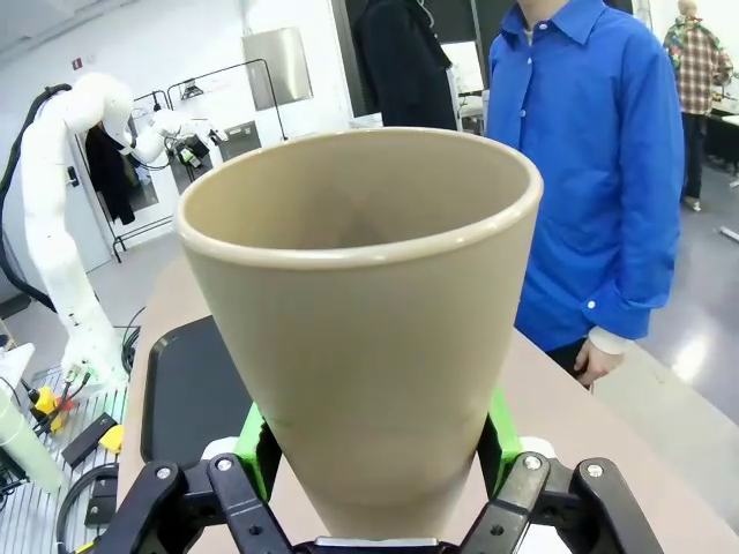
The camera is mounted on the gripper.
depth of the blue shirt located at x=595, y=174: 0.58 m
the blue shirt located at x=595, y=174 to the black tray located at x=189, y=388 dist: 0.71 m
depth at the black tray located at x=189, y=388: 0.58 m
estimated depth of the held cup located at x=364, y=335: 0.07 m
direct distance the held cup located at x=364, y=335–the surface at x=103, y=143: 4.01 m
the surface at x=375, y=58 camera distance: 2.27 m
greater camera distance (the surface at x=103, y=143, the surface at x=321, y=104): the surface at x=321, y=104
